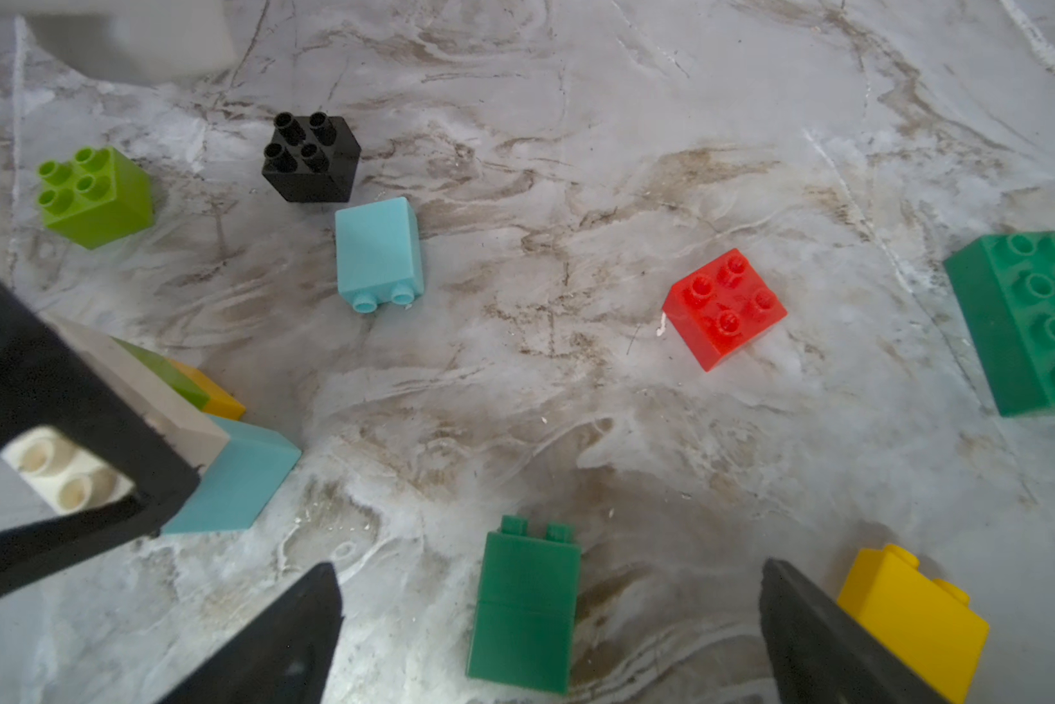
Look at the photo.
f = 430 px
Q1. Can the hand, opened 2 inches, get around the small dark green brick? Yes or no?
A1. yes

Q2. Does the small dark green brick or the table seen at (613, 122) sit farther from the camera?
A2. the table

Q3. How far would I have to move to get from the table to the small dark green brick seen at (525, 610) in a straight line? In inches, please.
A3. 8.0 inches

